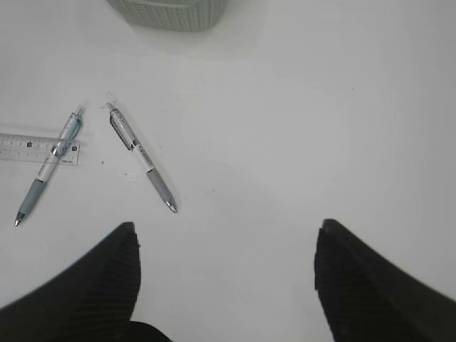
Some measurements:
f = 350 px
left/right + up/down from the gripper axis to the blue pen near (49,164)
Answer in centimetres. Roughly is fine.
left by 19 cm and down by 10 cm
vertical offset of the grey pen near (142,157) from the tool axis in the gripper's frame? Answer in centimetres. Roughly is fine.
down by 9 cm
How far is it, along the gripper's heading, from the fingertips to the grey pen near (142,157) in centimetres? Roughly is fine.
~27 cm
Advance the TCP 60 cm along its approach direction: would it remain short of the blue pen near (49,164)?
no
